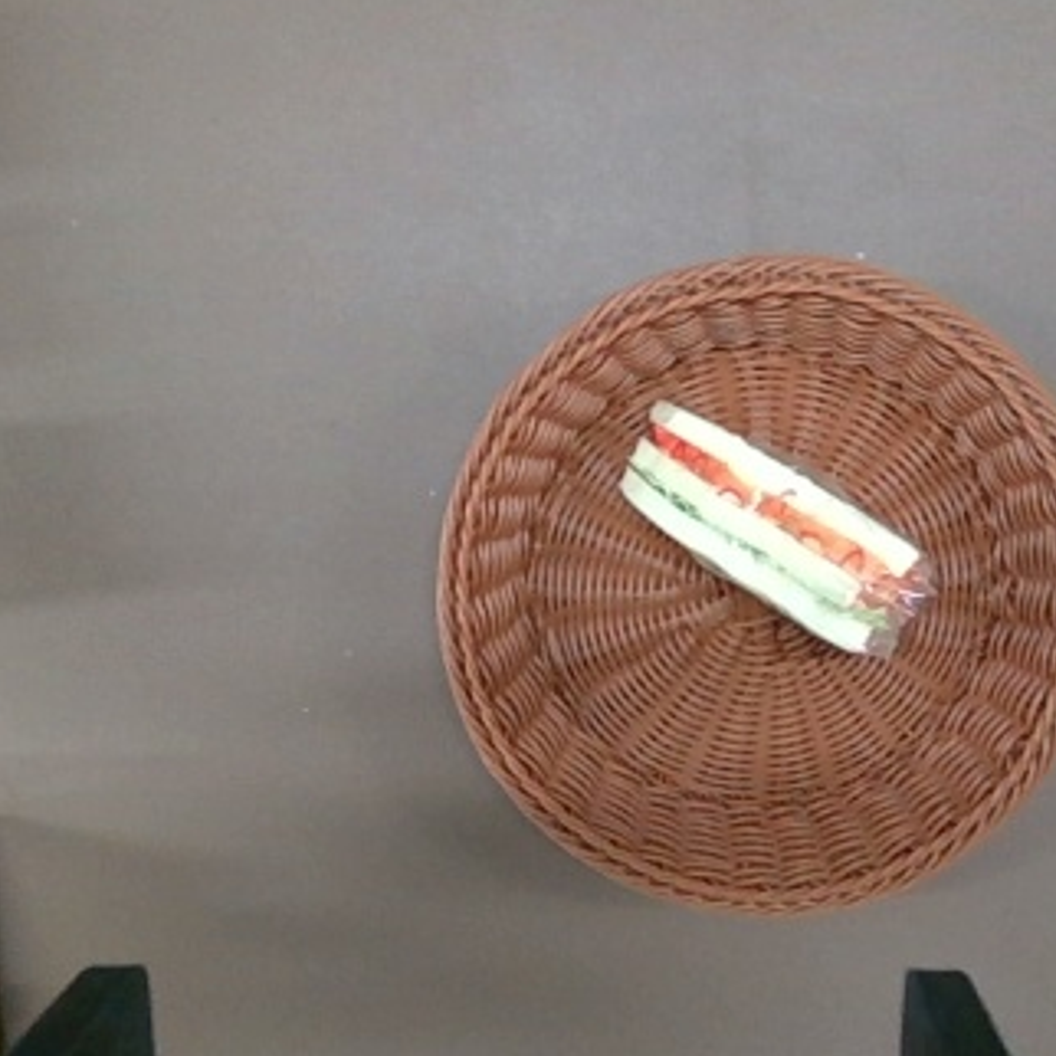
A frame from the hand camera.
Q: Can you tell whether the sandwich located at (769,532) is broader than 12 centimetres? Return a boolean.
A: False
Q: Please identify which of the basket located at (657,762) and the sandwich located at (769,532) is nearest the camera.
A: The sandwich
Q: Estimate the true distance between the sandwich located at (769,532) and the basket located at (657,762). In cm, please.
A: About 15 centimetres
